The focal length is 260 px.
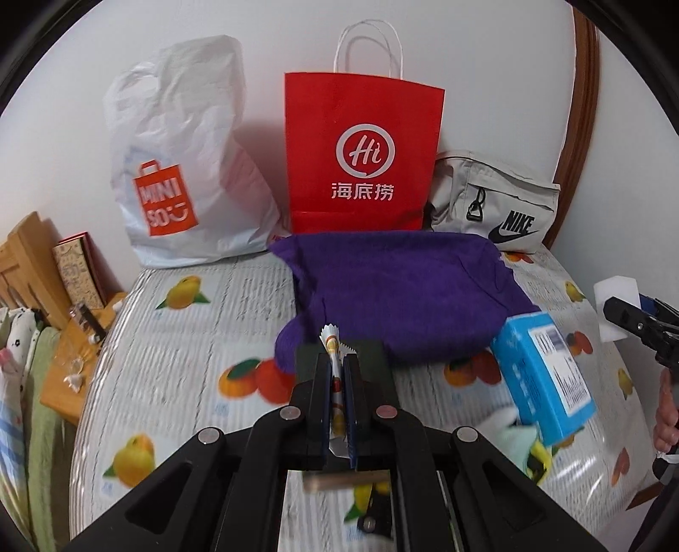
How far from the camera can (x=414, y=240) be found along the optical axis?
0.405m

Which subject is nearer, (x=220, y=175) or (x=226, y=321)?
(x=220, y=175)

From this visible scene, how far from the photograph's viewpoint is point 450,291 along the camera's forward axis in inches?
14.03

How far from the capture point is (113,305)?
0.511 metres

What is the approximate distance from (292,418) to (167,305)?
0.329 m

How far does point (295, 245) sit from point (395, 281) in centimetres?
15.1

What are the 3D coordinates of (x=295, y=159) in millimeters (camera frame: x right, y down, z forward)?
(-57, -195, 336)

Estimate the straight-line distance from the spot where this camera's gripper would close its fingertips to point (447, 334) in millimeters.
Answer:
178

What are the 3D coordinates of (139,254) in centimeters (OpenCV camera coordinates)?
(-32.6, -6.7, 34.3)

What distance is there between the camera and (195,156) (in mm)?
236

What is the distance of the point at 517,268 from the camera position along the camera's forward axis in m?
0.423

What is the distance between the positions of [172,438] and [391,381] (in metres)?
0.218

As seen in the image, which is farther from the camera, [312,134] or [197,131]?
[312,134]

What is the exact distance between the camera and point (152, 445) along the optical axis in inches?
7.11

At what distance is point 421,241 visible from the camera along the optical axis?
0.408 metres

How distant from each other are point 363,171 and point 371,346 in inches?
10.34

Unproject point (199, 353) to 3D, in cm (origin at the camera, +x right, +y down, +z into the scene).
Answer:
(-15.5, 6.7, 26.6)

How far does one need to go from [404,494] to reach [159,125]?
35.3 cm

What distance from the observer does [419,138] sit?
31.8cm

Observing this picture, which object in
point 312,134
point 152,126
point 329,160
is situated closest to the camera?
point 152,126

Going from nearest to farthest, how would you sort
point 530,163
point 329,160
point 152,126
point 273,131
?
point 152,126
point 329,160
point 273,131
point 530,163

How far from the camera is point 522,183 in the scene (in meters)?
0.379

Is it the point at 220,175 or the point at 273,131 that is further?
the point at 273,131

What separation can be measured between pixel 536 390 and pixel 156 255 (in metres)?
0.537

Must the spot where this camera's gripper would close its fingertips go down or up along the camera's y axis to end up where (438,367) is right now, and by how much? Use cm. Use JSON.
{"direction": "down", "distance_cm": 4.7}

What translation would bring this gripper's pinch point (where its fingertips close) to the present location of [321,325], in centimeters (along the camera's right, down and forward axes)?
(-1.5, 0.0, 16.8)

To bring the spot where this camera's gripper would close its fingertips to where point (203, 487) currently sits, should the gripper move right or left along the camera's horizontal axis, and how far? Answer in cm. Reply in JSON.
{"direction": "left", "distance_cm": 2.9}
